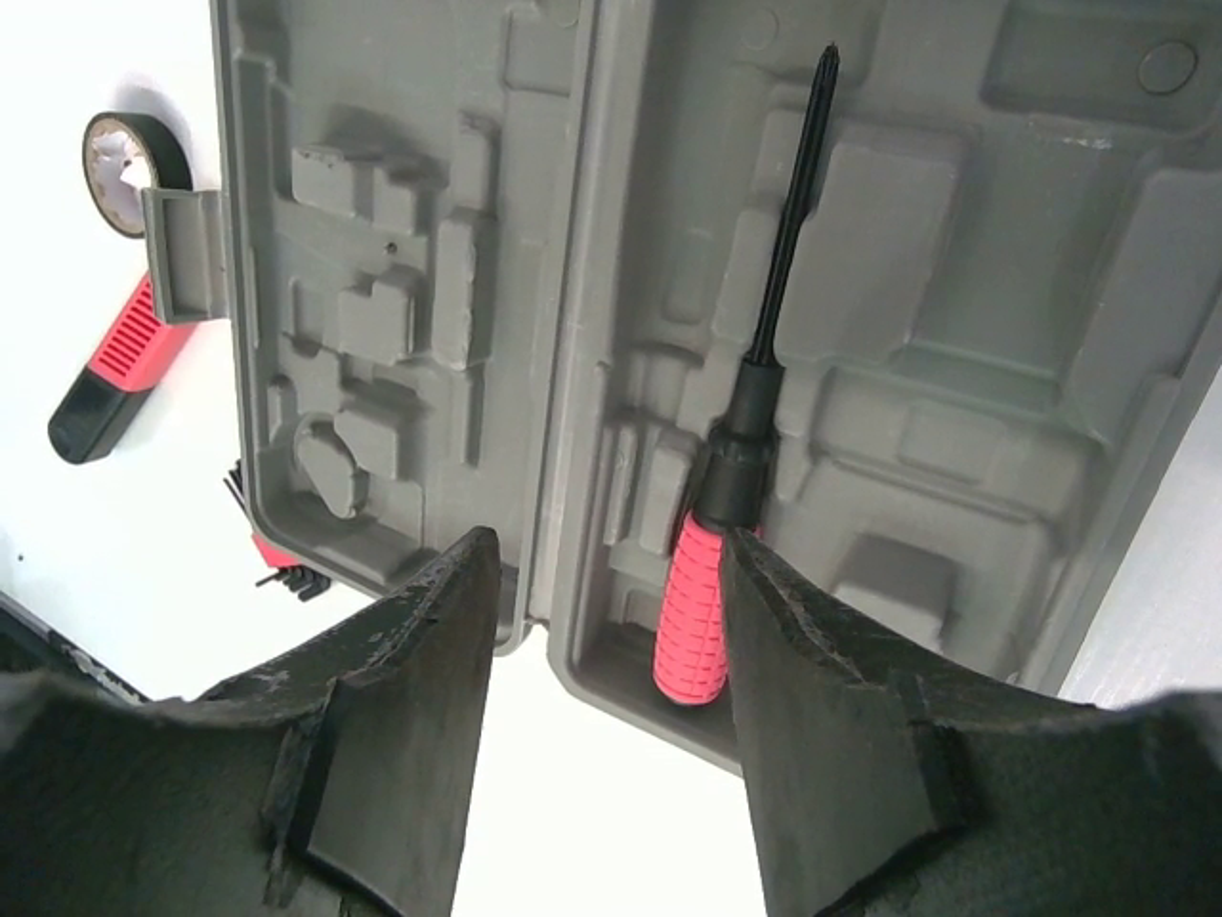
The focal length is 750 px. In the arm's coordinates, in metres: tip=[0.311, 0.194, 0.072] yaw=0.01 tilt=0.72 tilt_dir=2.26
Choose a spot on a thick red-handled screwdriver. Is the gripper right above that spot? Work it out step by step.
Thick red-handled screwdriver: at (739, 447)
Spot straight below the gripper: (693, 471)
Gap right in the picture ~ 0.013 m
Gap up in the picture ~ 0.009 m
Picture right, in the arm's axes = (cos(yaw), sin(yaw)) = (cos(0.01), sin(0.01)) = (1.000, 0.010)
Picture up, in the arm's axes = (-sin(yaw), cos(yaw)) = (-0.010, 1.000)
Move = gap right * picture right + gap up * picture up = 0.013 * (1.000, 0.010) + 0.009 * (-0.010, 1.000) = (0.013, 0.009) m
Goal = tip + move = (0.311, 0.194) + (0.013, 0.009) = (0.324, 0.203) m
Length of the move = sqrt(0.013**2 + 0.009**2) = 0.016 m
Lined up (within 0.02 m)? 0.016 < 0.02, so yes
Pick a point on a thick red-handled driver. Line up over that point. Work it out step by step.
Thick red-handled driver: at (690, 650)
Spot straight below the gripper: (693, 471)
Gap right in the picture ~ 0.005 m
Gap up in the picture ~ -0.048 m
Picture right, in the arm's axes = (cos(yaw), sin(yaw)) = (cos(0.01), sin(0.01)) = (1.000, 0.010)
Picture up, in the arm's axes = (-sin(yaw), cos(yaw)) = (-0.010, 1.000)
Move = gap right * picture right + gap up * picture up = 0.005 * (1.000, 0.010) + (-0.048) * (-0.010, 1.000) = (0.005, -0.048) m
Goal = tip + move = (0.311, 0.194) + (0.005, -0.048) = (0.316, 0.146) m
Length of the move = sqrt(0.005**2 + (-0.048)**2) = 0.048 m
Lined up to begin with (within 0.02 m)? 0.048 >= 0.02, so no
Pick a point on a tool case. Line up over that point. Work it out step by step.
Tool case: at (482, 247)
Spot straight below the gripper: (693, 471)
Gap right in the picture ~ -0.066 m
Gap up in the picture ~ 0.051 m
Picture right, in the arm's axes = (cos(yaw), sin(yaw)) = (cos(0.01), sin(0.01)) = (1.000, 0.010)
Picture up, in the arm's axes = (-sin(yaw), cos(yaw)) = (-0.010, 1.000)
Move = gap right * picture right + gap up * picture up = -0.066 * (1.000, 0.010) + 0.051 * (-0.010, 1.000) = (-0.067, 0.050) m
Goal = tip + move = (0.311, 0.194) + (-0.067, 0.050) = (0.244, 0.244) m
Length of the move = sqrt((-0.067)**2 + 0.050**2) = 0.084 m
Lined up to begin with (within 0.02 m)? 0.084 >= 0.02, so no
